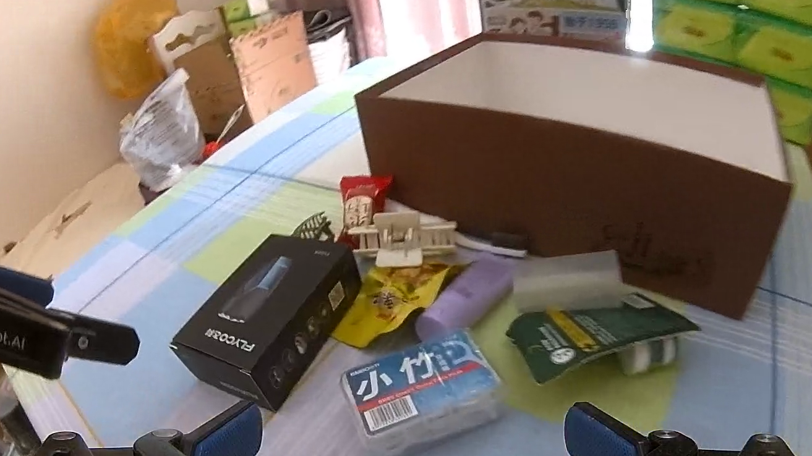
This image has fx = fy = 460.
[request] Would a ruler show the small blue card pack near column 427, row 392 as wider than 2.4 centimeters? Reply YES or NO.
[reply] YES.
[request] Please identify which of the yellow snack bag near column 392, row 295 and the small blue card pack near column 427, row 392 is nearest the camera.
[reply] The small blue card pack.
[request] Before I go further, how long is the small blue card pack near column 427, row 392?
[reply] 8.0 centimeters.
